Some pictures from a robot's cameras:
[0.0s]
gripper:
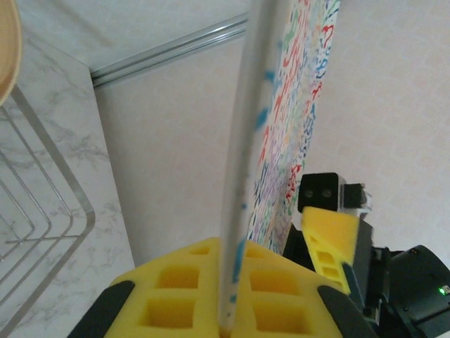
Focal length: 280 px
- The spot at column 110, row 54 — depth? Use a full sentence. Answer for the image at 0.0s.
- Measured from the camera, the spot at column 110, row 54 is 25.5 inches away.
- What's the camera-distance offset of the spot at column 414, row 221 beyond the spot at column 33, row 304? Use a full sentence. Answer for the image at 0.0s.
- From the camera, the spot at column 414, row 221 is more distant than the spot at column 33, row 304 by 7.7 inches.
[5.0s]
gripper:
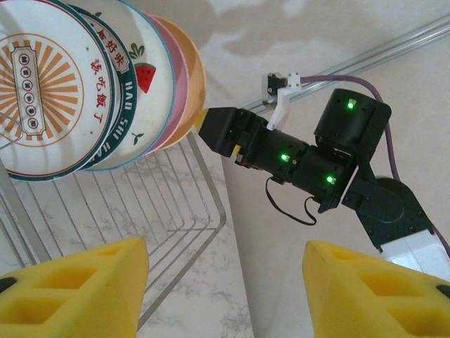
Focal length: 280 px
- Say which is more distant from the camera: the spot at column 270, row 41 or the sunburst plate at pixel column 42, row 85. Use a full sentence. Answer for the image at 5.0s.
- Checking the spot at column 270, row 41 against the sunburst plate at pixel column 42, row 85, the farther from the camera turns out to be the spot at column 270, row 41.
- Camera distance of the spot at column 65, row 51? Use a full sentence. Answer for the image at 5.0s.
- In camera coordinates, the spot at column 65, row 51 has a depth of 10.6 inches.
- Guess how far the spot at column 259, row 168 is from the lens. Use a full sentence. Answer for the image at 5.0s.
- From where the picture was taken, the spot at column 259, row 168 is about 13.4 inches away.
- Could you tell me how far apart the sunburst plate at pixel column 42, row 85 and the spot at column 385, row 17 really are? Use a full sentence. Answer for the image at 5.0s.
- Going straight from the sunburst plate at pixel column 42, row 85 to the spot at column 385, row 17 covers 26.7 inches.
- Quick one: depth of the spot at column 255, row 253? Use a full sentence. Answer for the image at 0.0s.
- Judging by eye, the spot at column 255, row 253 is 3.1 inches from the camera.
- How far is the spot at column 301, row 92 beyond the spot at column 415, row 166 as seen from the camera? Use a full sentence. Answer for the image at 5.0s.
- The range offset of the spot at column 301, row 92 beyond the spot at column 415, row 166 is 6.1 inches.
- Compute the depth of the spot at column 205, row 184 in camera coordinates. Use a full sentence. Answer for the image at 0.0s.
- The spot at column 205, row 184 appears at a camera distance of 26.0 inches.
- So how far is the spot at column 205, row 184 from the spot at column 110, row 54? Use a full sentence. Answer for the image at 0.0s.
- A string stretched from the spot at column 205, row 184 to the spot at column 110, row 54 would measure 15.0 inches.
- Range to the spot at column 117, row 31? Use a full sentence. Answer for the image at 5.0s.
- The estimated depth of the spot at column 117, row 31 from the camera is 12.6 inches.
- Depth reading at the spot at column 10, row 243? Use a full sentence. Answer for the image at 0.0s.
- Seen from the camera, the spot at column 10, row 243 lies at a depth of 14.6 inches.
